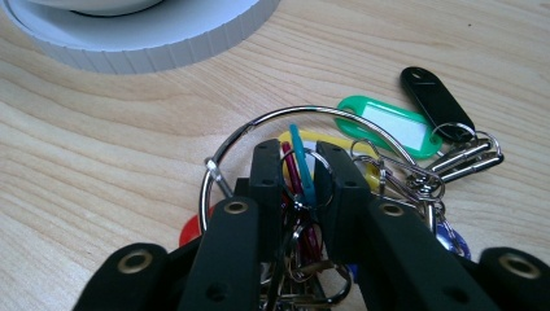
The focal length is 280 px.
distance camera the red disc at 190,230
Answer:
11.0 centimeters
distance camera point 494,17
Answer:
16.7 centimeters
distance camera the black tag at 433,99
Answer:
12.6 centimeters
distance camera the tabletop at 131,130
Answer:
13.1 centimeters
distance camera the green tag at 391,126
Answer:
12.6 centimeters
